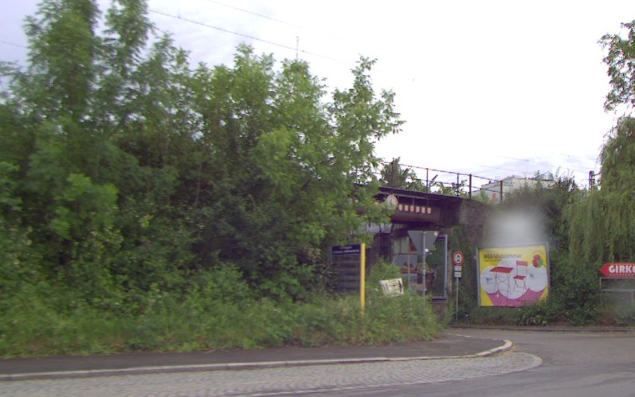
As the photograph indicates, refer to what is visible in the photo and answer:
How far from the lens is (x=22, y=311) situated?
12.0 m

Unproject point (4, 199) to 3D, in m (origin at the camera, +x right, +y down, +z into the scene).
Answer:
(-5.36, 0.05, 12.21)

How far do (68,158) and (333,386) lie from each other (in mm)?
8722

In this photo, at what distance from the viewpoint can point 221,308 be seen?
1343cm

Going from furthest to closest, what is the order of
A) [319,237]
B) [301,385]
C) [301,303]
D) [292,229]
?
[319,237] > [292,229] > [301,303] > [301,385]

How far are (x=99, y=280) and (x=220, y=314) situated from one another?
239 centimetres

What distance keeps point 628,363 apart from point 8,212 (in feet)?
39.2

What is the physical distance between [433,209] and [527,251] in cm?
546

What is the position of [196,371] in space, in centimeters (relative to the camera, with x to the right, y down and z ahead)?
(-169, 232, 949)

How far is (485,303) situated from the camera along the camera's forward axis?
29.2 meters

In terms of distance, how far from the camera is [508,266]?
95.0 feet

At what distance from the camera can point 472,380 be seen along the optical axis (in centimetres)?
854

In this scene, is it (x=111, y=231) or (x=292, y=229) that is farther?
(x=292, y=229)

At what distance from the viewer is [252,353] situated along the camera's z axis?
1134cm

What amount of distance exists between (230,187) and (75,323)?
4803mm

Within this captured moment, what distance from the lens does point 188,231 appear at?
15414mm

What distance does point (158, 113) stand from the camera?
14.5 meters

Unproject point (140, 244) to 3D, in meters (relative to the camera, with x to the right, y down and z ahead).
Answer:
(-3.54, 0.91, 13.95)

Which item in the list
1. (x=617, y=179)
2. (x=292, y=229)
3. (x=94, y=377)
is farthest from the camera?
(x=617, y=179)

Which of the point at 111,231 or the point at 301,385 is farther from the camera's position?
the point at 111,231

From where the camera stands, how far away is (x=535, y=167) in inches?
1248

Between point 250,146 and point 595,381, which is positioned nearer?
point 595,381

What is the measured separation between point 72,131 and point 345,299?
6.33m
